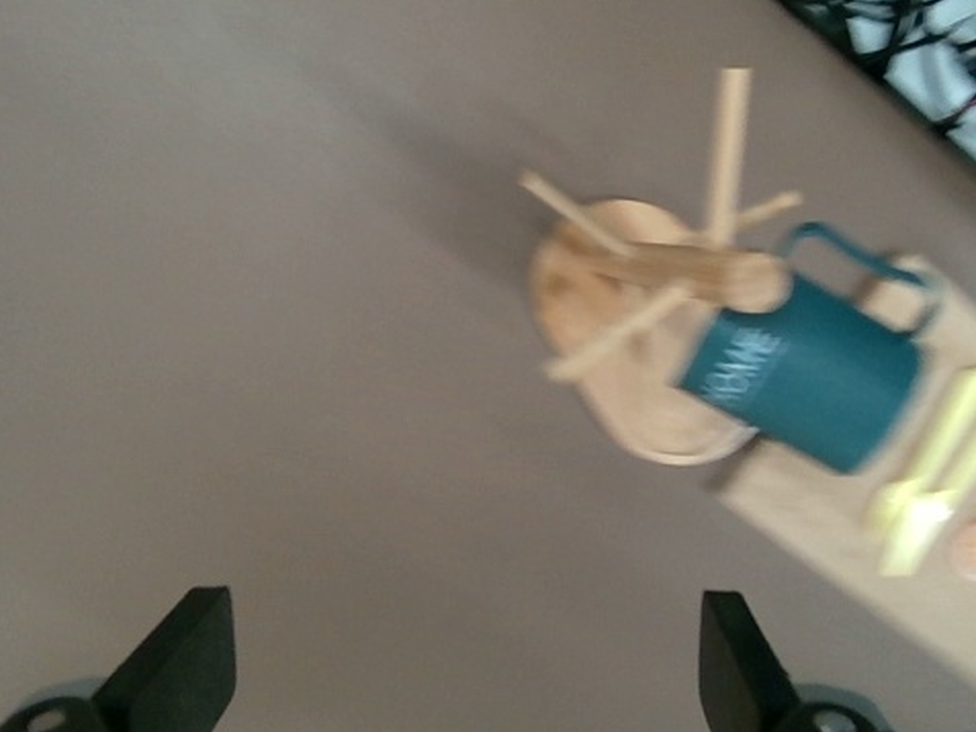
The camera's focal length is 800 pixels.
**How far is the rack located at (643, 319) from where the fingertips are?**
0.253 metres from the fingertips.

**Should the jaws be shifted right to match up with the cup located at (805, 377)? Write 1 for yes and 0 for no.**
1

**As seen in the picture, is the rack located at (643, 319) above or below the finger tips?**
The rack located at (643, 319) appears above the finger tips in the picture.

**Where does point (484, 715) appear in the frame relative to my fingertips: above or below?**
In the frame, point (484, 715) is below the fingertips.

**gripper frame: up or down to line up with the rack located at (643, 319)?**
Move up.

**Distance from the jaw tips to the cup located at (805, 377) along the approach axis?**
The cup located at (805, 377) is 0.186 metres ahead.

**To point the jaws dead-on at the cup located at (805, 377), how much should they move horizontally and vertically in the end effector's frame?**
Shift 0.137 metres right and 0.029 metres up.

